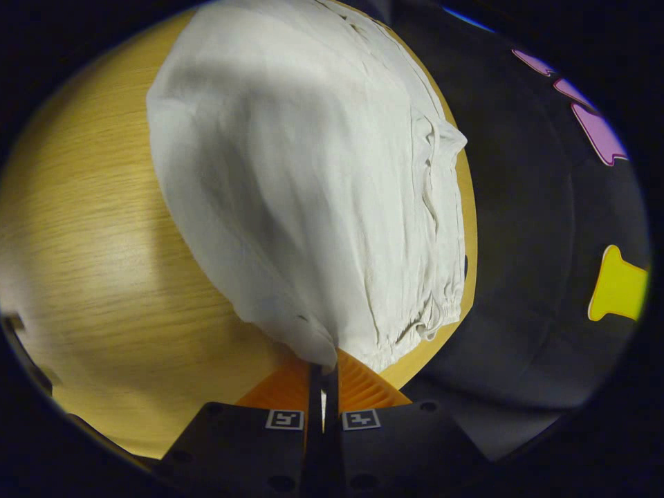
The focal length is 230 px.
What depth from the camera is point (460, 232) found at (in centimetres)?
29.1

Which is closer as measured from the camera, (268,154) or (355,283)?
(268,154)

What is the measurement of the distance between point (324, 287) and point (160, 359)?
0.105 meters

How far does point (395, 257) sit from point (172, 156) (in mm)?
168

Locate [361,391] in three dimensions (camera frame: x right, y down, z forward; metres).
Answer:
(0.014, 0.072, 0.079)

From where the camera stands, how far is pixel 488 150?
0.347 m

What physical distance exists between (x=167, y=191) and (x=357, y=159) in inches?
4.79

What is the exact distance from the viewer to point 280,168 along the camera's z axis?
108mm

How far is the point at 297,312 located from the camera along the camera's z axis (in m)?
0.115

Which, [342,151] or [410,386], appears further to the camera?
[410,386]

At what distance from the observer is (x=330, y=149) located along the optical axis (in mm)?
129

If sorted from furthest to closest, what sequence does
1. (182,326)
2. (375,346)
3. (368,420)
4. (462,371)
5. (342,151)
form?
1. (462,371)
2. (375,346)
3. (342,151)
4. (182,326)
5. (368,420)

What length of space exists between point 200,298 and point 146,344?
42mm

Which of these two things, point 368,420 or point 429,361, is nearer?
point 368,420

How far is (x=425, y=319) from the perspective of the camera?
210 millimetres

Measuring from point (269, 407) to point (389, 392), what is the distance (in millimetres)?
52

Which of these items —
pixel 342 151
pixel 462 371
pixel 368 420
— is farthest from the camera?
pixel 462 371

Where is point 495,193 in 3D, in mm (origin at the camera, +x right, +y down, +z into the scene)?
(358, -139, 371)

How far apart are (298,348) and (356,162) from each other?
0.460 feet

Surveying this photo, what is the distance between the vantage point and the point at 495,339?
390 mm

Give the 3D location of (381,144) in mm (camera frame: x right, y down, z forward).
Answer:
(42, -97, 161)

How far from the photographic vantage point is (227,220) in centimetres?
9.4

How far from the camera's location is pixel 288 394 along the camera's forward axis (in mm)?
76
